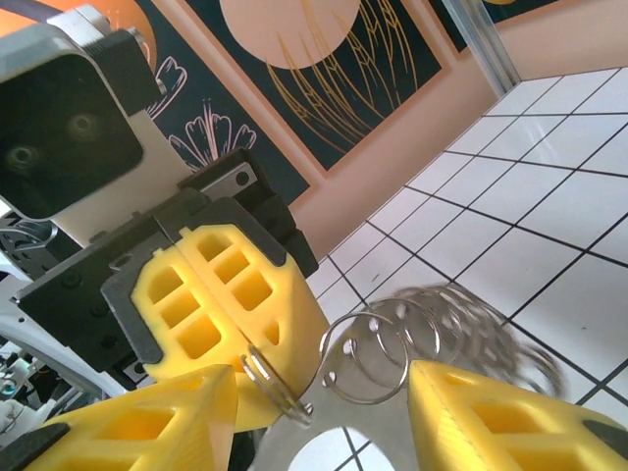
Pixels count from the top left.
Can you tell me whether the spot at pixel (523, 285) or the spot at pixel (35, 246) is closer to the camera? spot at pixel (35, 246)
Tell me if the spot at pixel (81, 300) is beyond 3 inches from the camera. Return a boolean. True
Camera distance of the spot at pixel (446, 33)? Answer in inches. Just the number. 29.4
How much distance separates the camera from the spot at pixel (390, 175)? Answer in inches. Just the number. 31.3
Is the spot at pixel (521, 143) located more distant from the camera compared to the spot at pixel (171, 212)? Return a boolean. True
